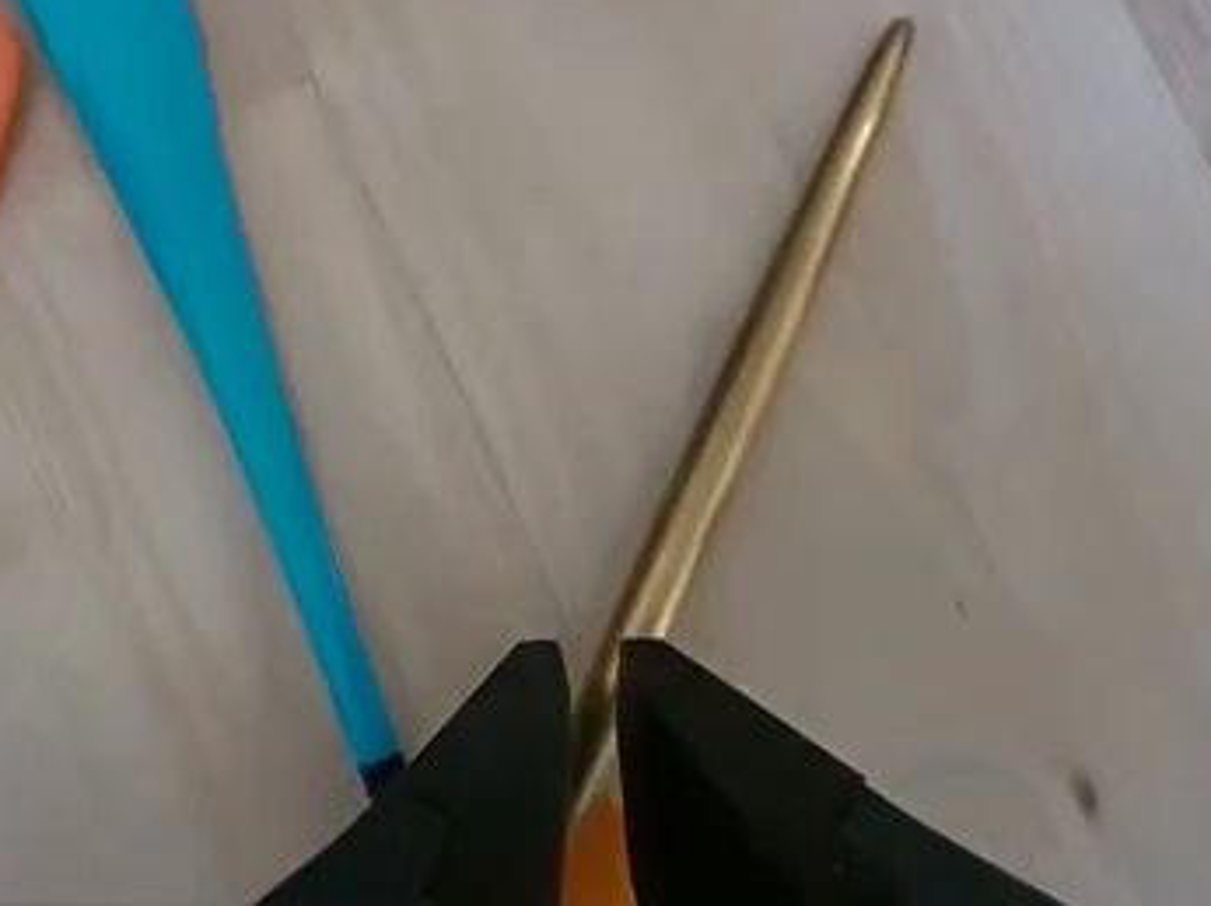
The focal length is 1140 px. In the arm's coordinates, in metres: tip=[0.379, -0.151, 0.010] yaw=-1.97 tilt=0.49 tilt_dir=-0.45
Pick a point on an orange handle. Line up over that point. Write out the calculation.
Orange handle: pixel (593, 890)
Spot straight below the gripper: (566, 680)
Gap right in the image ≈ 0.003 m
Gap up in the image ≈ -0.022 m
Image right, in the arm's axes = (cos(yaw), sin(yaw)) = (cos(-1.97), sin(-1.97)) = (-0.389, -0.921)
Image up, in the arm's axes = (-sin(yaw), cos(yaw)) = (0.921, -0.389)
Move = gap right × image right + gap up × image up = 0.003 × (-0.389, -0.921) + (-0.022) × (0.921, -0.389) = (-0.021, 0.006) m
Goal = tip + move = (0.379, -0.151) + (-0.021, 0.006) = (0.358, -0.145) m
Distance to move = √((-0.021)² + 0.006²) = 0.022 m
Lined up before moving (within 0.02 m)? 0.022 ≥ 0.02, so no
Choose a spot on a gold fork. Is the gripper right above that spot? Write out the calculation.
Gold fork: pixel (747, 372)
Spot straight below the gripper: (566, 680)
Gap right in the image ≈ 0.021 m
Gap up in the image ≈ 0.035 m
Image right, in the arm's axes = (cos(yaw), sin(yaw)) = (cos(-1.97), sin(-1.97)) = (-0.389, -0.921)
Image up, in the arm's axes = (-sin(yaw), cos(yaw)) = (0.921, -0.389)
Move = gap right × image right + gap up × image up = 0.021 × (-0.389, -0.921) + 0.035 × (0.921, -0.389) = (0.024, -0.033) m
Goal = tip + move = (0.379, -0.151) + (0.024, -0.033) = (0.403, -0.184) m
Distance to move = √(0.024² + (-0.033)²) = 0.041 m
Lined up (within 0.02 m)? 0.041 ≥ 0.02, so no
